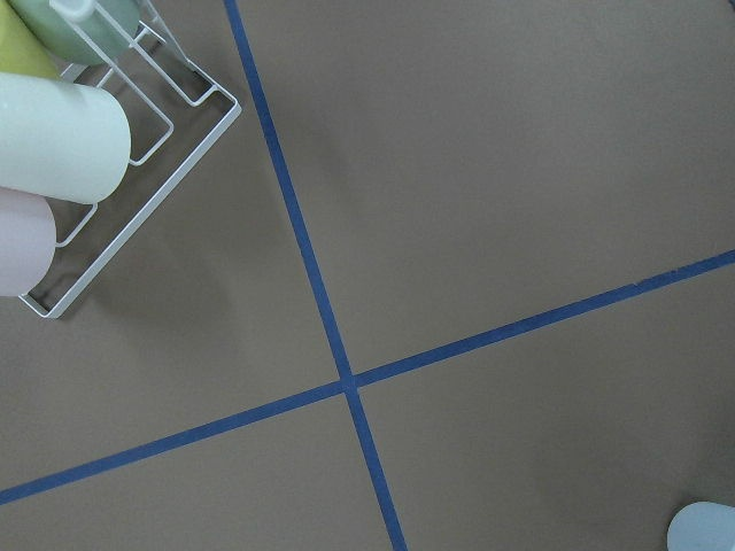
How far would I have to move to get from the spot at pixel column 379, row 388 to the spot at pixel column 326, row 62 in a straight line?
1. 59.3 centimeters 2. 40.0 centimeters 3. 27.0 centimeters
3.
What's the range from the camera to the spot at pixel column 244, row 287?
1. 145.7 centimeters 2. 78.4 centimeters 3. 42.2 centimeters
3.
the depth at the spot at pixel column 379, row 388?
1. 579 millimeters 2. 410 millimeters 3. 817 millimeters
2.
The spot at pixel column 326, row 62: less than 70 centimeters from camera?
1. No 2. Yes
2.
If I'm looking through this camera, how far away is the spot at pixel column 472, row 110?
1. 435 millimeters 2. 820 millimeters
1.
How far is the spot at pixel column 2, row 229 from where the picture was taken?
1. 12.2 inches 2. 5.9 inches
1.
